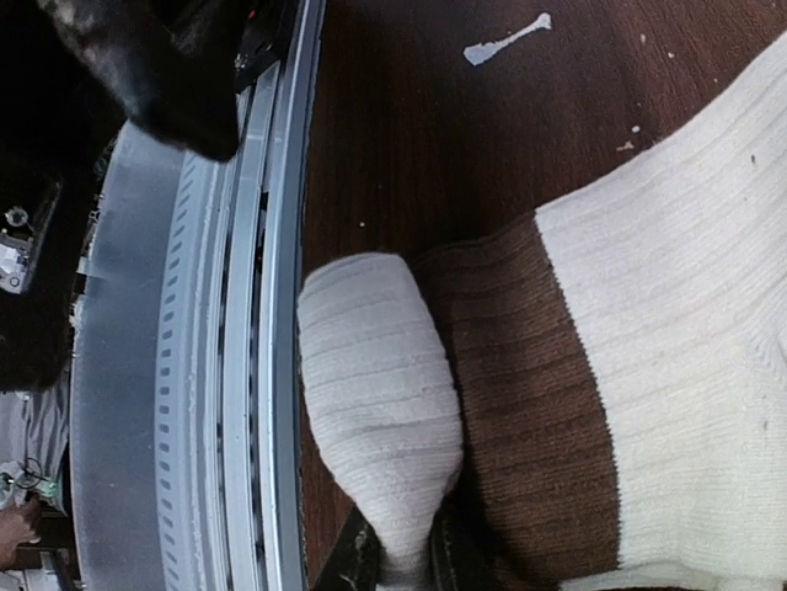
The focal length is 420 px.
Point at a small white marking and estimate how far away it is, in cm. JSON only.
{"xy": [476, 54], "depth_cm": 11.8}
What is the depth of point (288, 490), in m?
0.141
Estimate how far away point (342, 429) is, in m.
0.083
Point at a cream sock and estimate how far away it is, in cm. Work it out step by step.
Pixel: (381, 394)
Endpoints: (316, 442), (457, 404)
Size in pixels = √((457 - 316)² + (442 - 404)²) = 146 px
Physical size ≈ 3.2 cm
Depth = focal length × physical size / size in pixels = 420 × 3.2 / 146 = 9.2 cm
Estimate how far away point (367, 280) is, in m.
0.095
